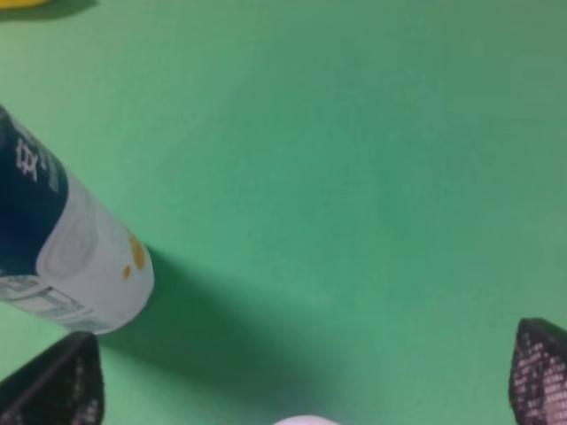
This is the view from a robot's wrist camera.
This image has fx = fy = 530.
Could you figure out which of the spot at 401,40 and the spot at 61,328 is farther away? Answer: the spot at 401,40
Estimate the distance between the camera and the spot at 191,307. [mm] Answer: 232 millimetres
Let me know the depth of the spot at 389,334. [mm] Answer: 227 millimetres
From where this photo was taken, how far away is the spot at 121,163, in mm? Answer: 259 millimetres
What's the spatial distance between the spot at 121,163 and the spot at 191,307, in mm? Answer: 80 millimetres
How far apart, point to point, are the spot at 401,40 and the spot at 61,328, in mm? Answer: 217 millimetres
